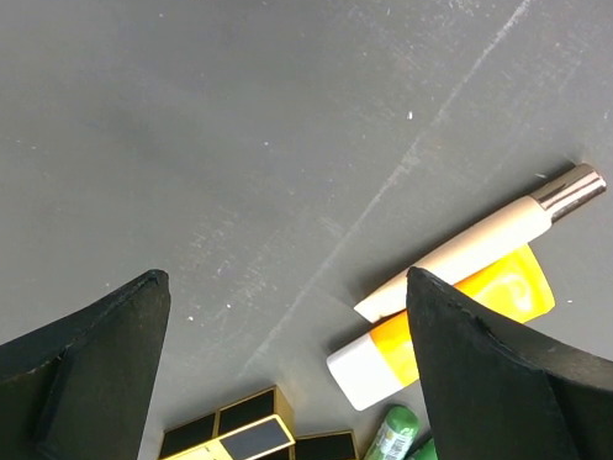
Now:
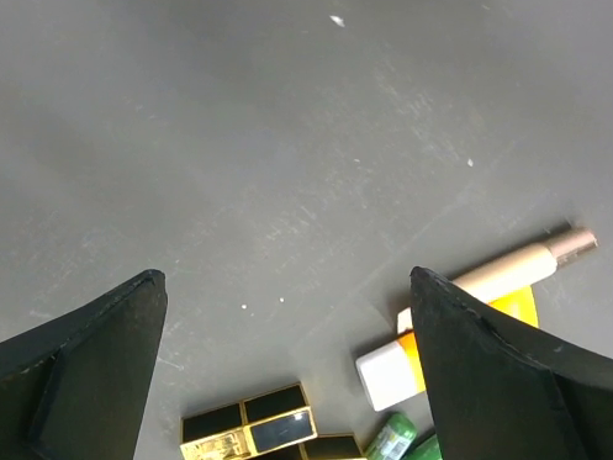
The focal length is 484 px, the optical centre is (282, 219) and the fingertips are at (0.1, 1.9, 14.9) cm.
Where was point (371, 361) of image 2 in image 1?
[341, 359]
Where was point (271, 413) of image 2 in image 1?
[241, 424]
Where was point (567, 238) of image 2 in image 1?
[564, 183]
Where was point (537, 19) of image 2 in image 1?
out of view
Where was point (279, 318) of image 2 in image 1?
[232, 324]
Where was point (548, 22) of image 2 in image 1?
out of view
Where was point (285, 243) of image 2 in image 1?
[213, 248]
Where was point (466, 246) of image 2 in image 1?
[433, 213]
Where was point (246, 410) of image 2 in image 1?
[219, 420]
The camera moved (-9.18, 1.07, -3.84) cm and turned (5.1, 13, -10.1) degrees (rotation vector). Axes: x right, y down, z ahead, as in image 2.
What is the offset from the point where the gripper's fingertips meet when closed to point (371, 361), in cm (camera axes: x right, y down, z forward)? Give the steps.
Match in image 1: (341, 359)
Lens distortion: small
Without the rotation = (341, 359) rotated by (-5.1, -13, 10.1) degrees = (201, 406)
Disparity in x = 201 - 371 = -170 px
Pixels from centre = 201 - 282 = -81 px
Depth = (focal length * move right - pixels from centre * move ahead) / disparity = (484 * (-9.18) - (-81) * (-3.84)) / (-170) = (-4443.12 - 311.04) / (-170) = -4754.16 / (-170) = 28.0 cm
Right of the camera = (x - centre x) * depth / focal length = (371 - 282) * 28.0 / 484 = 5.1 cm
Down from the camera = (y - centre y) * depth / focal length = (361 - 219) * 28.0 / 484 = 8.2 cm
Offset = (right, down, depth) - fingertips = (5.1, 8.2, 28.0) - (0.1, 1.9, 14.9) = (5.0, 6.3, 13.1) cm
Between the fingers? no
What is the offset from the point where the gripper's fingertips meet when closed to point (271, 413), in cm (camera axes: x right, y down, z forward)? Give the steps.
Match in image 1: (241, 424)
Lens distortion: small
Without the rotation = (241, 424) rotated by (-5.1, -13, 10.1) degrees = (78, 469)
Disparity in x = 78 - 271 = -193 px
Pixels from centre = 78 - 282 = -204 px
Depth = (focal length * move right - pixels from centre * move ahead) / disparity = (484 * (-9.18) - (-204) * (-3.84)) / (-193) = (-4443.12 - 783.36) / (-193) = -5226.48 / (-193) = 27.1 cm
Right of the camera = (x - centre x) * depth / focal length = (271 - 282) * 27.1 / 484 = -0.6 cm
Down from the camera = (y - centre y) * depth / focal length = (413 - 219) * 27.1 / 484 = 10.9 cm
Offset = (right, down, depth) - fingertips = (-0.6, 10.9, 27.1) - (0.1, 1.9, 14.9) = (-0.7, 9.0, 12.2) cm
Between the fingers? no
